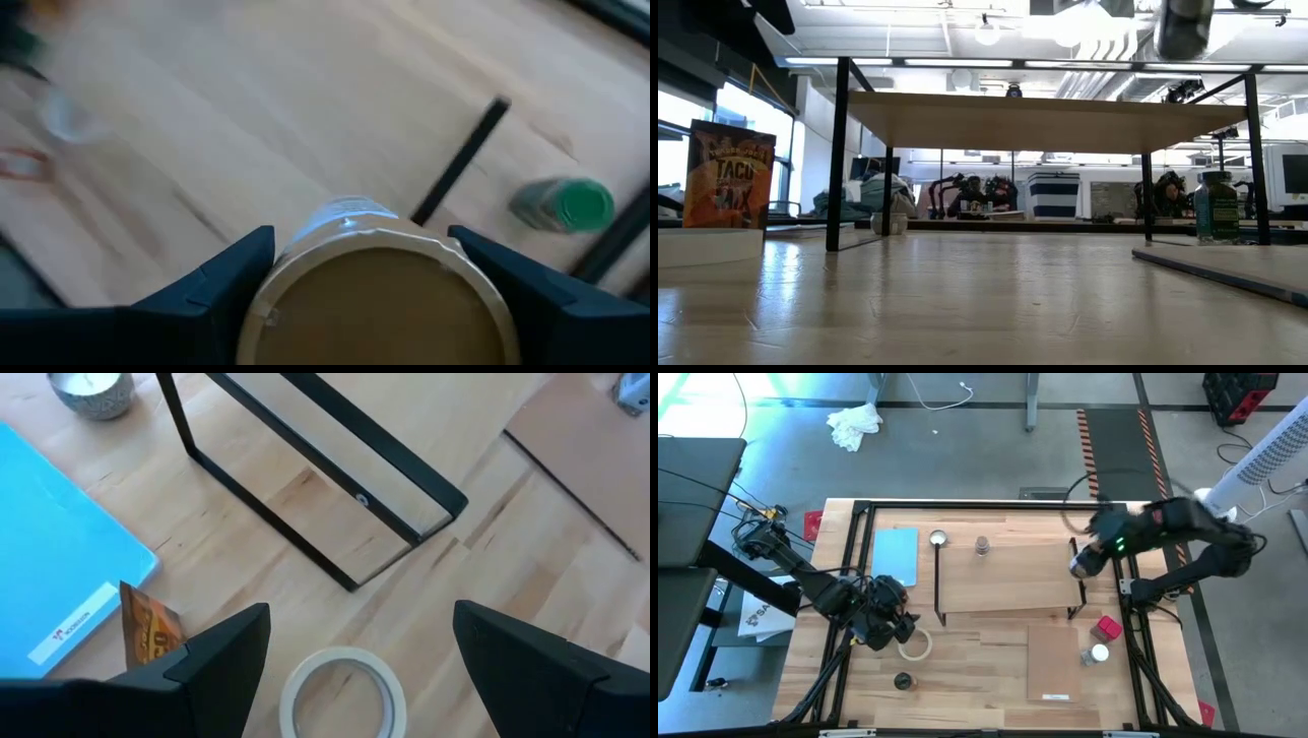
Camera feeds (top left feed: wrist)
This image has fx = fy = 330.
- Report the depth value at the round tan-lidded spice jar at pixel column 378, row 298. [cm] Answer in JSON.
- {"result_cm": 6.9}
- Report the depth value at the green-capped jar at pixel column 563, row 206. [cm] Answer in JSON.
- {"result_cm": 27.3}
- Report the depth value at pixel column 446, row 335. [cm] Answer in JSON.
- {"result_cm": 7.0}
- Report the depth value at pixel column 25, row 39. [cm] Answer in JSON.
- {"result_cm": 45.5}
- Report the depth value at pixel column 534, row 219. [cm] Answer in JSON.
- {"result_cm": 34.0}
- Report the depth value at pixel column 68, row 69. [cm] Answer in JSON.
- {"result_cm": 51.9}
